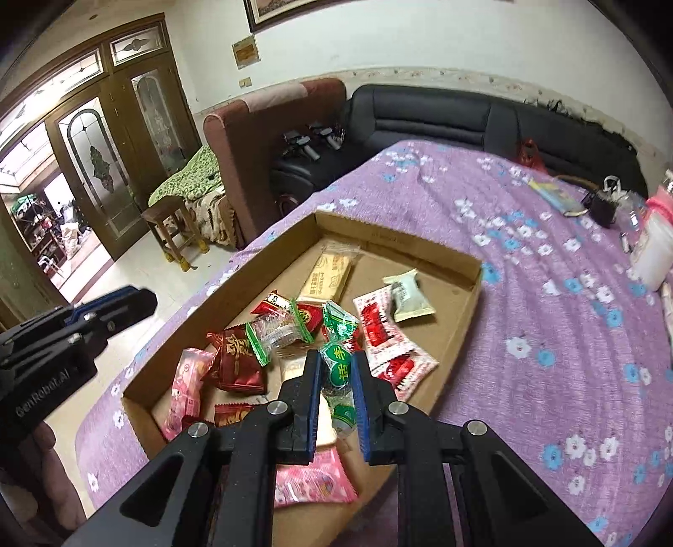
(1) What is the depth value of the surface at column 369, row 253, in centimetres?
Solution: 28.7 centimetres
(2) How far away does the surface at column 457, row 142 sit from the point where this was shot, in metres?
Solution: 1.042 metres
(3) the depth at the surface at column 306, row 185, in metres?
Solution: 1.147 metres
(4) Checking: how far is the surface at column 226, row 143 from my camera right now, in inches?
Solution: 38.1 inches
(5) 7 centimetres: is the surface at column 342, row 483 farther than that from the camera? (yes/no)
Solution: yes
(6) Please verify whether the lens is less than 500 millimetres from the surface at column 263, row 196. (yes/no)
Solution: no
